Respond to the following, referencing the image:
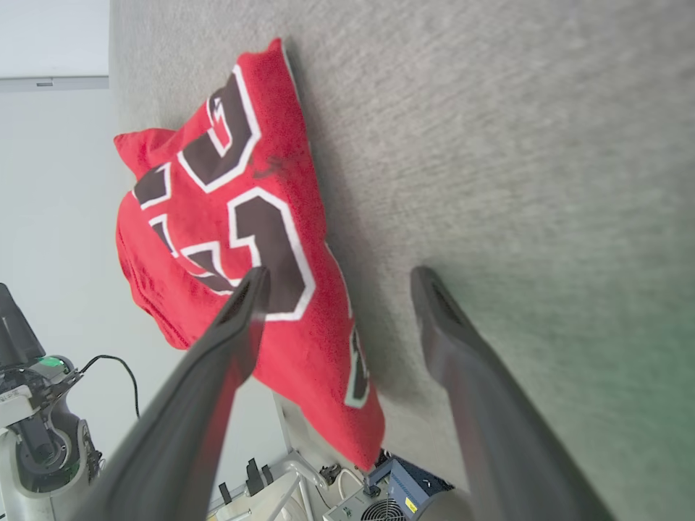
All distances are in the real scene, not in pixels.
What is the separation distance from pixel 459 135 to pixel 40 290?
3.474ft

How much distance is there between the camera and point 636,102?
6.1 centimetres

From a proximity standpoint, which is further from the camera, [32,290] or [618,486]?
[32,290]

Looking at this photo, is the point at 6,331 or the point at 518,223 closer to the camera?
the point at 518,223

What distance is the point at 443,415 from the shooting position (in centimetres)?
13.0

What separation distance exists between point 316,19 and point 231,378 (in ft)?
0.366

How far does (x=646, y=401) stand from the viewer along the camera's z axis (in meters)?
0.076

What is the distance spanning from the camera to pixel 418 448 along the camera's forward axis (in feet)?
0.493

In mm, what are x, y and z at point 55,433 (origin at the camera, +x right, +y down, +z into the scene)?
(-253, 151, 289)

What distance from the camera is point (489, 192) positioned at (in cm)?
8.7

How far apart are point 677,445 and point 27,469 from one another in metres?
0.419

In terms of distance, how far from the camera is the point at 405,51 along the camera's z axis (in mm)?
92

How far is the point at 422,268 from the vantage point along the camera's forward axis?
0.336 ft

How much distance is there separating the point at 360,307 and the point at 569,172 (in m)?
0.090

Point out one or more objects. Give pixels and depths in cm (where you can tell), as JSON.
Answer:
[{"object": "garment", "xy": [235, 217], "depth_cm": 13.2}, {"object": "small fan box", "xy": [382, 512]}]

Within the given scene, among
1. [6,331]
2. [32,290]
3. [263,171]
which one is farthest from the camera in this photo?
[32,290]

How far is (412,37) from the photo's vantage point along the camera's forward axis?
0.089m

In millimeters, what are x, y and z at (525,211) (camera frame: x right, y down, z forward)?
(41, -11, 82)
